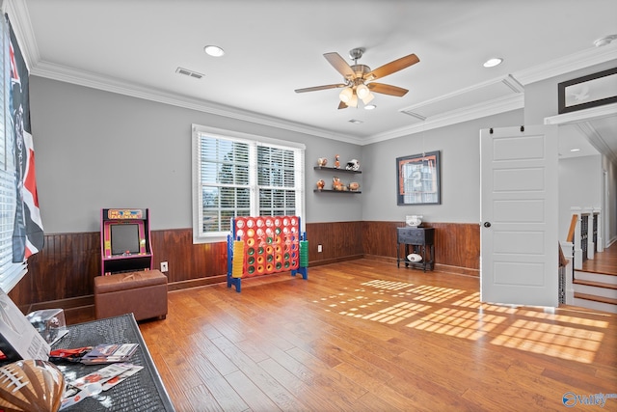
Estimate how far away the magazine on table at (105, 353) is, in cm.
96.5
